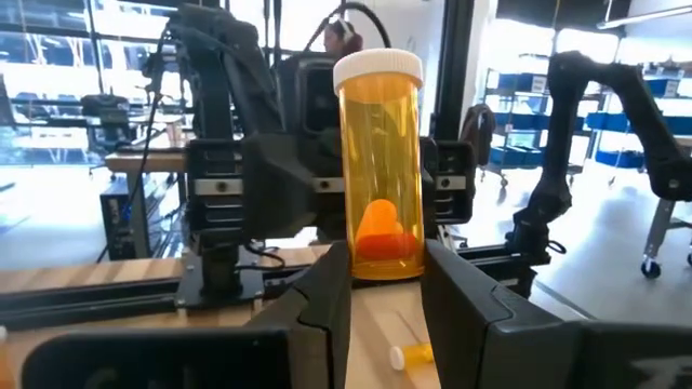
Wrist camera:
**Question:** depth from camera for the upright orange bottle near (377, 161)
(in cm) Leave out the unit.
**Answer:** 9.7

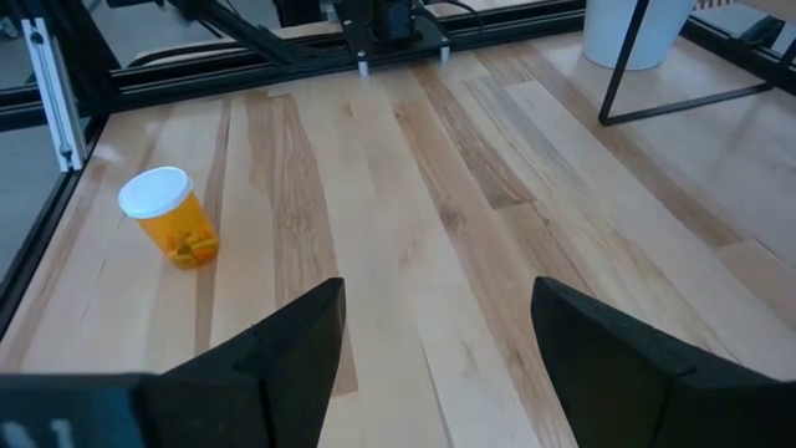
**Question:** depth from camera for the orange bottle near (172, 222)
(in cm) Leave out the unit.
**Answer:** 27.5

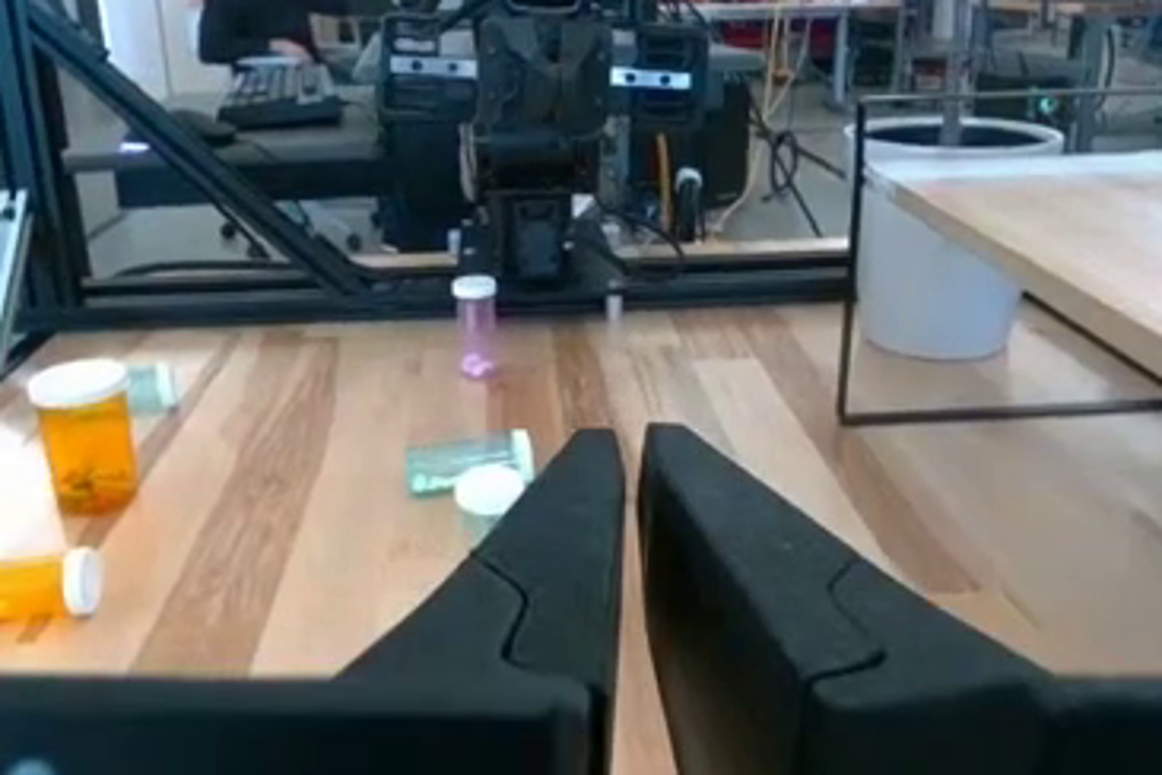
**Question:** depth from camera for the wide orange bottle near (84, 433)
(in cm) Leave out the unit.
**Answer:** 49.3

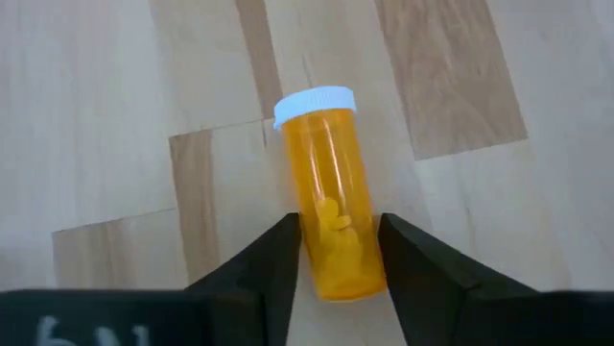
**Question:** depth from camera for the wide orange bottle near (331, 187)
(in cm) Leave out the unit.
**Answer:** 9.0

